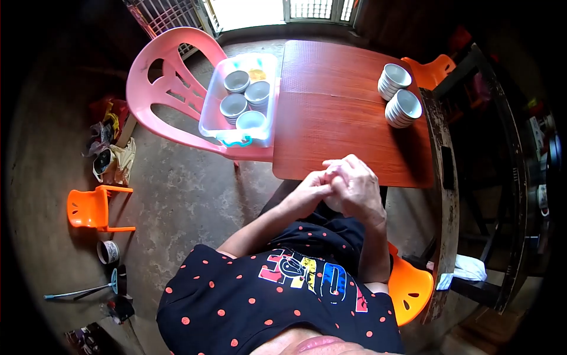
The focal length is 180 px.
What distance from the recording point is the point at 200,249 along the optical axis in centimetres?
31.9

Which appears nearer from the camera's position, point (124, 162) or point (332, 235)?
point (332, 235)

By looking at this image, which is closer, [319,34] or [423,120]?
[423,120]

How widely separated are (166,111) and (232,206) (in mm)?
973

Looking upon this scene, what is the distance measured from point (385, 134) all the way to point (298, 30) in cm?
130.7

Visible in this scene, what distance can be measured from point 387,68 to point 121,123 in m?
1.81

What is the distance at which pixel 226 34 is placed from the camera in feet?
3.94

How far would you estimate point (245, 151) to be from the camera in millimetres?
675

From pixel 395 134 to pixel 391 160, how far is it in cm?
9.6

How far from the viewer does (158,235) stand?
1040 millimetres

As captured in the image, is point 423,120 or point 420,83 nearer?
point 423,120

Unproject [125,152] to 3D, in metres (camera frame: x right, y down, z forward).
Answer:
(-1.331, -0.205, 1.089)

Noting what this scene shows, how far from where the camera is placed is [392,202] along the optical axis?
3.491 ft

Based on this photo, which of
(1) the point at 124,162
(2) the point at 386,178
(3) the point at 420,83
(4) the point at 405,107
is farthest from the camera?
(1) the point at 124,162

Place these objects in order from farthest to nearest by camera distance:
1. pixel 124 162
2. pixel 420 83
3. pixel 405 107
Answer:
pixel 124 162 → pixel 420 83 → pixel 405 107

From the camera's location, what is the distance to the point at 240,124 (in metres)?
0.58

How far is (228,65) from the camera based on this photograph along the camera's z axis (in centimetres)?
58.7

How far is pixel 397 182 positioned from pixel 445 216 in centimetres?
30.8

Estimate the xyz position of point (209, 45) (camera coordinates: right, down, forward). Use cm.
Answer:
(-27.8, -49.0, 50.8)

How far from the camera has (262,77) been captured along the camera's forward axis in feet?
2.15

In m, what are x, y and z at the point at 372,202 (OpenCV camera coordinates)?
(0.150, 0.045, 0.279)

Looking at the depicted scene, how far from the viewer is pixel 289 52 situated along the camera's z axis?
59.2 centimetres

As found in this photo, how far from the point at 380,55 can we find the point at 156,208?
5.340 ft
